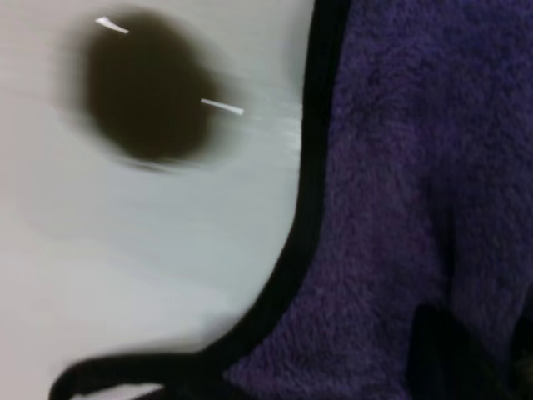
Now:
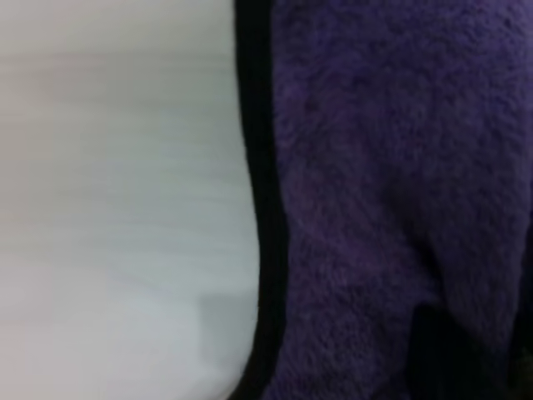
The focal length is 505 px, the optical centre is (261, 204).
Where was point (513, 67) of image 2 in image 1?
out of view
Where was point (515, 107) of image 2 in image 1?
out of view
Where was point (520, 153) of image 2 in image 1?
out of view
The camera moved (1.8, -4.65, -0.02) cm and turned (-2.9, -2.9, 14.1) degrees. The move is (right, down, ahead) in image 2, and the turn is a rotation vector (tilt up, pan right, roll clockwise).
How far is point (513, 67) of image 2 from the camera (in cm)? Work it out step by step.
Same point in image 1: out of view, so can't triangulate
Depth by eye ≈ 11.3 cm
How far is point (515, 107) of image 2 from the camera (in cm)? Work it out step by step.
Same point in image 1: out of view, so can't triangulate
Depth by eye ≈ 11.3 cm
